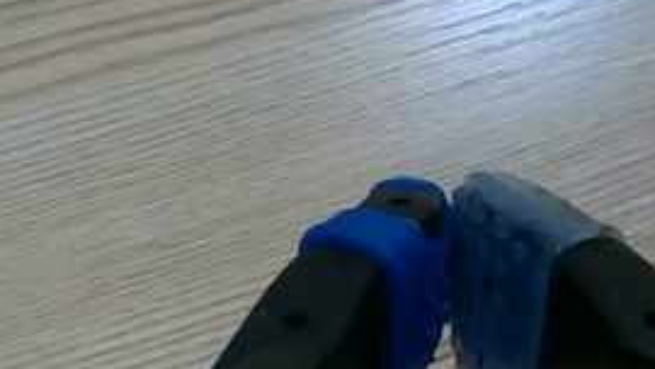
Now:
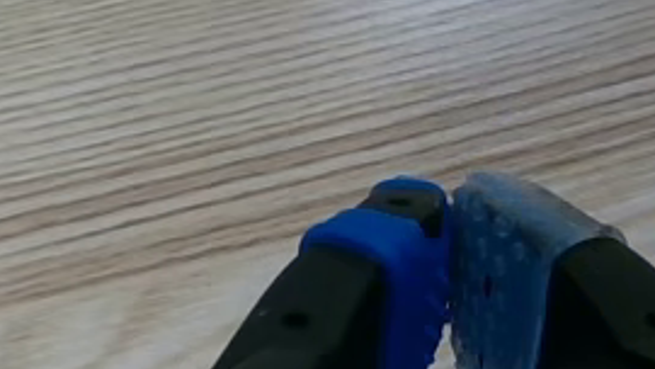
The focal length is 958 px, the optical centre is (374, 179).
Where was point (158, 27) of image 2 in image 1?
[234, 264]
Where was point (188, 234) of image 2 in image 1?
out of view
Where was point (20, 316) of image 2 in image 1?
out of view
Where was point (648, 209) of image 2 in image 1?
out of view
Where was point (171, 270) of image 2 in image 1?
out of view
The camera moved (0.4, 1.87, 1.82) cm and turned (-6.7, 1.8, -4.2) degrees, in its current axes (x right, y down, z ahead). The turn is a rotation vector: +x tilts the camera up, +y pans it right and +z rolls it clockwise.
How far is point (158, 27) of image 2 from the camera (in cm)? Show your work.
Same point in image 1: (234, 264)
Lens distortion: small
Corrected for the turn = (234, 264) rotated by (6.7, -1.8, 4.2) degrees = (202, 140)
Parallax in y = 140 − 27 = 113 px
Pixels from centre = 140 − 179 = -39 px
Depth = (focal length × move down − pixels from centre × move ahead) ÷ parallax = (958 × 1.87 − (-39) × 1.82) ÷ 113 = (1791.46 − (-70.98)) ÷ 113 = 1862.44 ÷ 113 = 16.5 cm
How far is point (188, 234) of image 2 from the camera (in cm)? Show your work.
Same point in image 1: out of view, so can't triangulate
Depth by eye ≈ 15.9 cm
